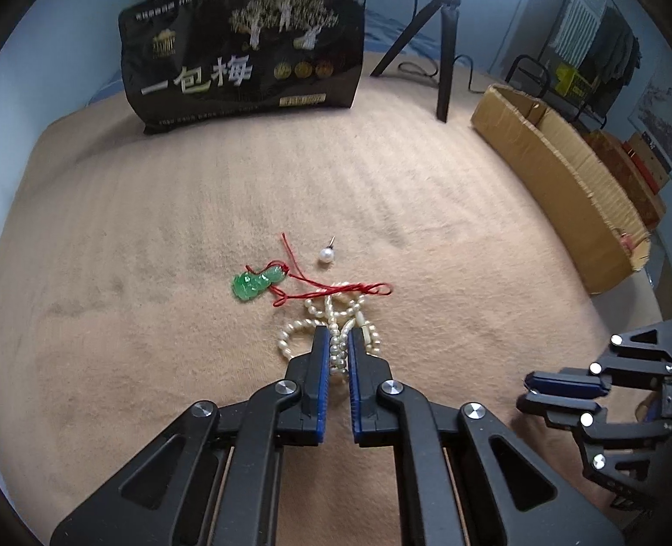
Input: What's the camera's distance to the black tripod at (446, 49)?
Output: 0.215 metres
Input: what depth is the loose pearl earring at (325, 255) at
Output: 0.158 metres
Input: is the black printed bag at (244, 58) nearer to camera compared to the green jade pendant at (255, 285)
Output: No
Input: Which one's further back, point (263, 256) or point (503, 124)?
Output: Point (503, 124)
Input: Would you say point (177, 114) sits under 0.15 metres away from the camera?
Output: No
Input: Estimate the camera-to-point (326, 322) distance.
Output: 0.144 metres
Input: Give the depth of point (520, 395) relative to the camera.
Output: 0.132 metres
